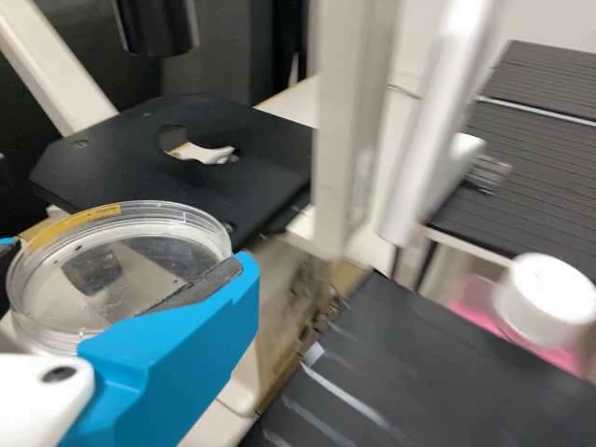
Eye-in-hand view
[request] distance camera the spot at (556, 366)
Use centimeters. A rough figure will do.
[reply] Somewhere near 22 cm.
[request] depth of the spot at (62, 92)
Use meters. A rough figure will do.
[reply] The depth is 0.35 m.
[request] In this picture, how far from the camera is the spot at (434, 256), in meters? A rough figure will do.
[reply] The spot at (434, 256) sits about 0.32 m away.
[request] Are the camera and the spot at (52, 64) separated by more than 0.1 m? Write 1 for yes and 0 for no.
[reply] 1
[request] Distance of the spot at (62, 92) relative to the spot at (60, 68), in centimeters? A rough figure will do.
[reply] It comes to 2 cm.
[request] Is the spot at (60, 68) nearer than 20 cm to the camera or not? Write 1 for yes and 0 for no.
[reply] 0
